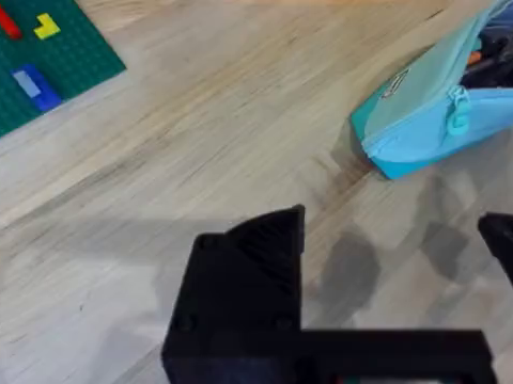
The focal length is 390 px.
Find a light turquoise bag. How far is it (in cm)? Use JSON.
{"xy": [423, 116], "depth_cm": 31.9}
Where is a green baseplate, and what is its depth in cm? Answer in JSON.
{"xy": [75, 59], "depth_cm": 31.3}
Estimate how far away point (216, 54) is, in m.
0.353
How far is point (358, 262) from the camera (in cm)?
35.9
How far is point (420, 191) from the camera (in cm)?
39.3
